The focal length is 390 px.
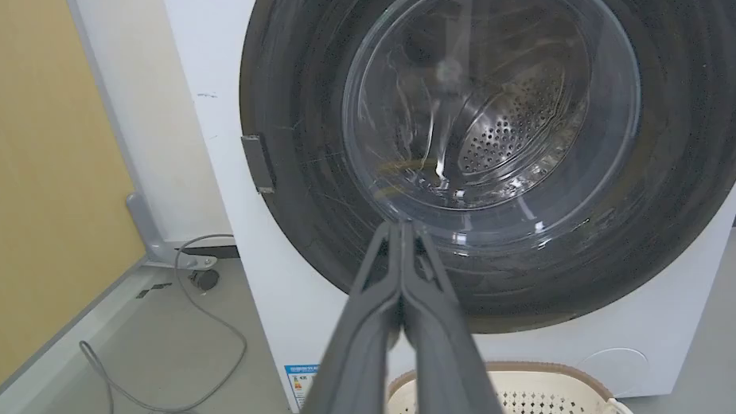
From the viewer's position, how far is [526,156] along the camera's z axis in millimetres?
457

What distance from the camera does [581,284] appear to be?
424 millimetres

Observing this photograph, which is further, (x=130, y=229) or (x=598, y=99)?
(x=130, y=229)

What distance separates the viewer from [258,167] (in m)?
0.414

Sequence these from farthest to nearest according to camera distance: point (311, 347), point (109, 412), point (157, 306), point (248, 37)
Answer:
1. point (157, 306)
2. point (109, 412)
3. point (311, 347)
4. point (248, 37)

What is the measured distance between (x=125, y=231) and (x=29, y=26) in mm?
487

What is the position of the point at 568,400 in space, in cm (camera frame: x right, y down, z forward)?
(27.2, 26.4, 49.8)

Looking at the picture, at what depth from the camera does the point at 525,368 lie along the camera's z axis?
1.696 ft

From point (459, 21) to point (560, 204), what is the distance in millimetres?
243

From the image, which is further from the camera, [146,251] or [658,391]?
[146,251]

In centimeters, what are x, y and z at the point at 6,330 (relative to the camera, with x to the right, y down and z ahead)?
(-67.8, 23.1, 76.9)

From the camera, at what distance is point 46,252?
84.9 centimetres

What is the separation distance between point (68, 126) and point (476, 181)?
91.1cm

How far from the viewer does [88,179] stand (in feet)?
3.120

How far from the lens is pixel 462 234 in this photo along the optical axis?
48.8cm

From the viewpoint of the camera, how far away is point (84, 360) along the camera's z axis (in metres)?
0.901

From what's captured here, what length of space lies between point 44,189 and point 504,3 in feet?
3.107

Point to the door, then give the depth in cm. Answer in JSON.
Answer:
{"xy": [700, 132], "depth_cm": 33.5}
